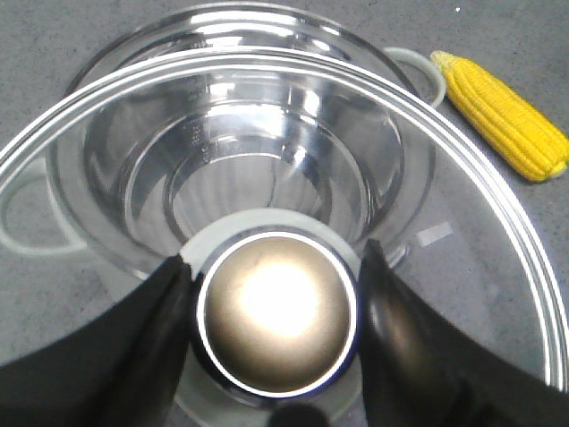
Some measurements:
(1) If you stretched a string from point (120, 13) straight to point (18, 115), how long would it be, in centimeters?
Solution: 18.3 centimeters
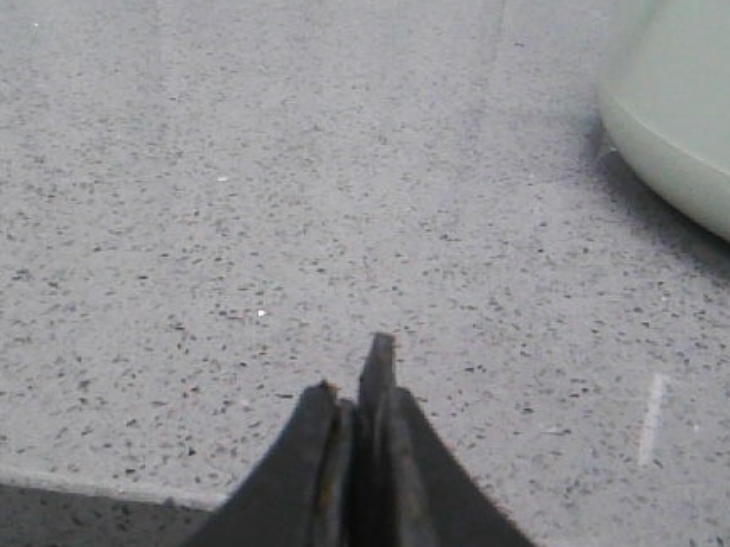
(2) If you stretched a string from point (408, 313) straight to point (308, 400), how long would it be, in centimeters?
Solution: 12.8 centimeters
